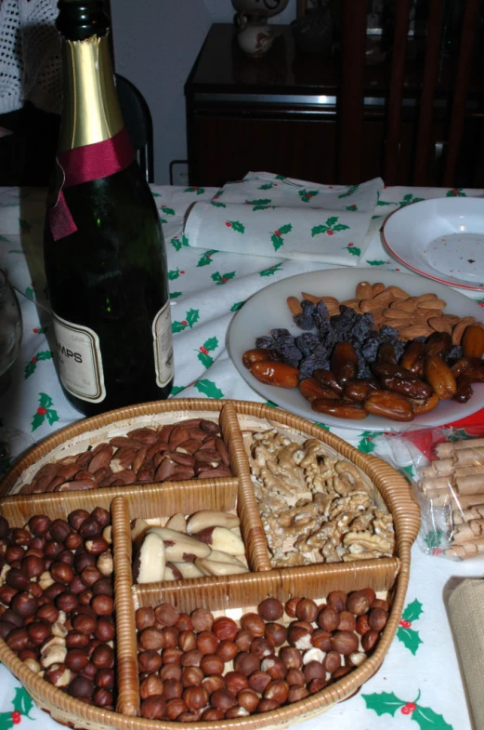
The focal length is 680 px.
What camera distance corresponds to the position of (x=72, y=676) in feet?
1.51

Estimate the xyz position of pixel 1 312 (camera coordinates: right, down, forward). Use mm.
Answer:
(-199, -43, 563)

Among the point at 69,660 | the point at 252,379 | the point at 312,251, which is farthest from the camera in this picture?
the point at 312,251

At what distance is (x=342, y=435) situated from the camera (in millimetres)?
699

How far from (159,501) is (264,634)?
14cm

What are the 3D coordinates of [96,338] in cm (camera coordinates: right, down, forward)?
(-13, -2, 61)

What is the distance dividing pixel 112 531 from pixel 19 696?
128 millimetres

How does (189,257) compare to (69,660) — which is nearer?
(69,660)

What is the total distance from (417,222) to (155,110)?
1564 mm

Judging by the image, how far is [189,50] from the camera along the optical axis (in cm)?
222

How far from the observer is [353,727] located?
0.46 meters

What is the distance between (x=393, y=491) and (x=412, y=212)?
0.59 m

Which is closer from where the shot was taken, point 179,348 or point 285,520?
point 285,520

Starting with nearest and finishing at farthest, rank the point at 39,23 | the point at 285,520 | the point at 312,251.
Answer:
the point at 285,520 < the point at 312,251 < the point at 39,23

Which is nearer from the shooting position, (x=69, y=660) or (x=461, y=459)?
(x=69, y=660)

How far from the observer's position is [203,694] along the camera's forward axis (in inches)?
17.8

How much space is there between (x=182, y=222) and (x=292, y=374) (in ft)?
1.36

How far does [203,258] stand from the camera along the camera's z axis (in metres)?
0.97

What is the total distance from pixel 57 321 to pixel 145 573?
9.9 inches

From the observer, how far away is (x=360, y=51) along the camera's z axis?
124 cm

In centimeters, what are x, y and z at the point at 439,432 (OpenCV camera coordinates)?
(19, 6, 65)

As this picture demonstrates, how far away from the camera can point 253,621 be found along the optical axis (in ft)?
1.63

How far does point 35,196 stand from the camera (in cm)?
105
